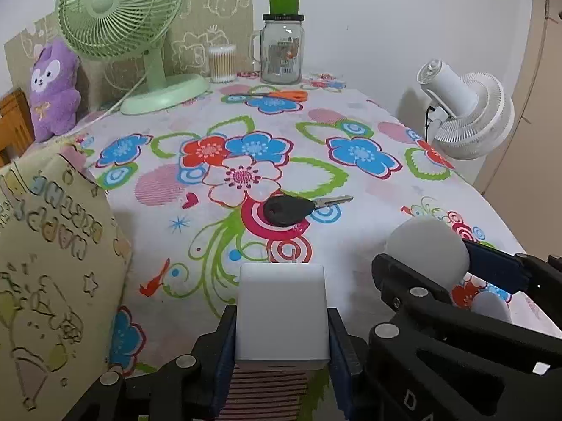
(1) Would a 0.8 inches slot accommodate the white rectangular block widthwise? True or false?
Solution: false
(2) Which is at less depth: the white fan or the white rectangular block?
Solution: the white rectangular block
